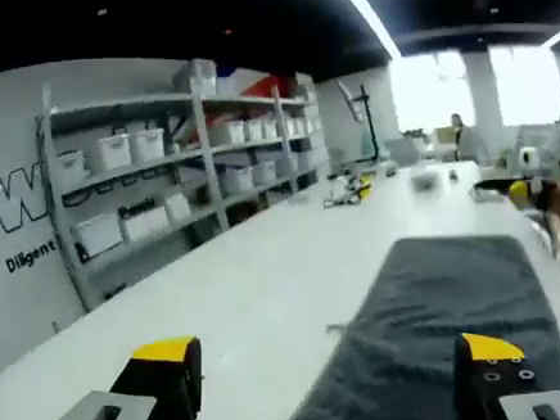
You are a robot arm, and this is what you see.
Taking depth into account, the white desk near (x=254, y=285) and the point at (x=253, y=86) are 430 cm apart.
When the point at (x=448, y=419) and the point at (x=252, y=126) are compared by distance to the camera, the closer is the point at (x=448, y=419).
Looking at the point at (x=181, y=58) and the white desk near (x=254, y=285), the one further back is the point at (x=181, y=58).
